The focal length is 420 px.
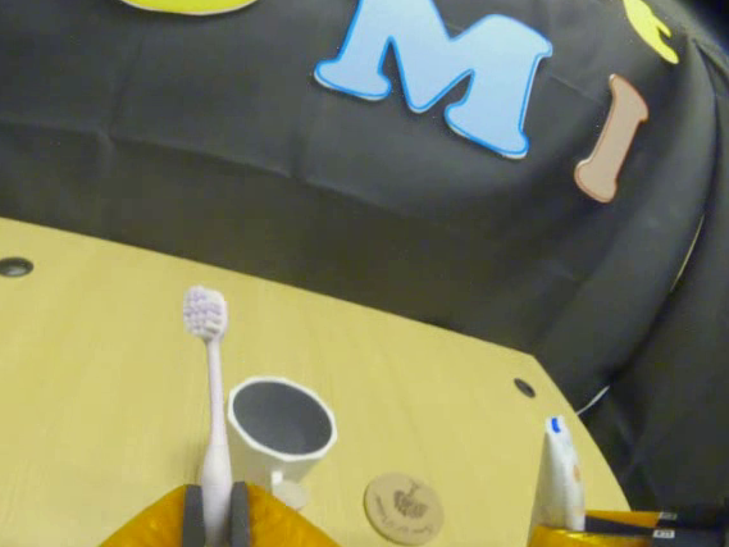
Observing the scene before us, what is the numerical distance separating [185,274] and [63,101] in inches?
15.42

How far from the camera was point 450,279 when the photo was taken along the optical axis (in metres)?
0.755

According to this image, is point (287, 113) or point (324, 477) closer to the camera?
point (324, 477)

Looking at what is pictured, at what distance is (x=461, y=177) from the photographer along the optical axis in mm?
674

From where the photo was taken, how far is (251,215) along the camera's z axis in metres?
0.630

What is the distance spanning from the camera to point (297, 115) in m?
0.578

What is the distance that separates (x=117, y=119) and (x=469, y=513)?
77.9cm

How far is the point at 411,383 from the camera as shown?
588 mm

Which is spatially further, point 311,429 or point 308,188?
point 308,188

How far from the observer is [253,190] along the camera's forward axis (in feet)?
2.011

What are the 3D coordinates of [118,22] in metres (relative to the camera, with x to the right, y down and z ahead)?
(-0.308, -0.461, 0.437)

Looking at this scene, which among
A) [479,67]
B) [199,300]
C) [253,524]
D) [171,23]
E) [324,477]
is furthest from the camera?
[479,67]

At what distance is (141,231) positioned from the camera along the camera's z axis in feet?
1.965

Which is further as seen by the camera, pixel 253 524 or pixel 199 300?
pixel 199 300

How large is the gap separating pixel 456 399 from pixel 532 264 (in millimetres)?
326

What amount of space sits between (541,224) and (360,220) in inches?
13.87

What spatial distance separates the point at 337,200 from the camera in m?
0.649

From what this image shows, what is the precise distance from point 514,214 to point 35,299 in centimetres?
77.7

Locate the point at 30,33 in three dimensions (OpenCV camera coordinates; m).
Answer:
(-0.458, -0.484, 0.392)

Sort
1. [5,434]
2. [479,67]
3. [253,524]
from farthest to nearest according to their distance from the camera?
[479,67] → [5,434] → [253,524]

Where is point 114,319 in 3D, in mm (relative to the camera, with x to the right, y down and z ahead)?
(-297, 59, 422)

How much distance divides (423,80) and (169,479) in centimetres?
68.0

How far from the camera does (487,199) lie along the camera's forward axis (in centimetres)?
69.9
